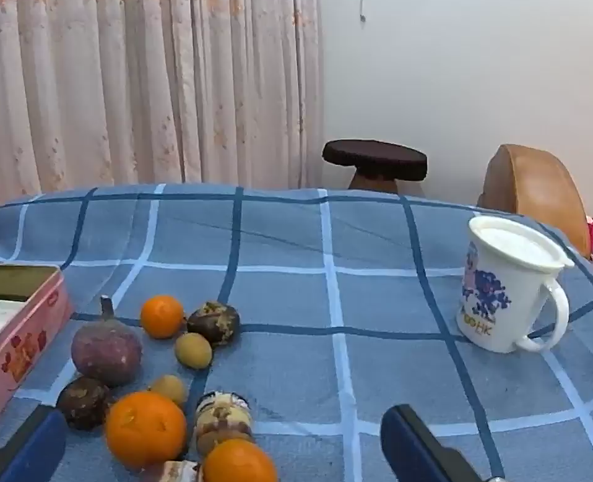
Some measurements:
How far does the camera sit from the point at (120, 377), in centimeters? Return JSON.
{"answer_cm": 22.4}
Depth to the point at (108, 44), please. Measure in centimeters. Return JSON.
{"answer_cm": 113.5}
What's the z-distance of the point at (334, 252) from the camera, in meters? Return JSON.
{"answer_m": 0.427}
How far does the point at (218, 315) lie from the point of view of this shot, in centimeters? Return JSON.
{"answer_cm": 28.5}
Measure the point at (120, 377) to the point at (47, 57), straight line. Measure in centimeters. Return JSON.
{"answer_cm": 121.2}
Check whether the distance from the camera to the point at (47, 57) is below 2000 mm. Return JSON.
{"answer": true}
